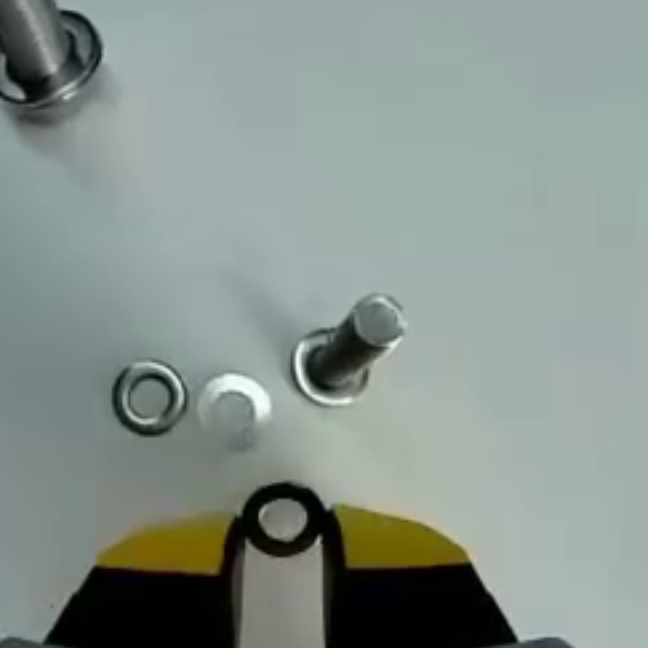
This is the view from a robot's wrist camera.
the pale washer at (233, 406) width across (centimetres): 1.8
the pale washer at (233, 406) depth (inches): 5.7
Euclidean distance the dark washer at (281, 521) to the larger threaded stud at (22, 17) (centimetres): 14.9
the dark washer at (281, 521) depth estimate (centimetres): 13.3
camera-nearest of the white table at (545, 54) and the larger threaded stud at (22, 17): larger threaded stud
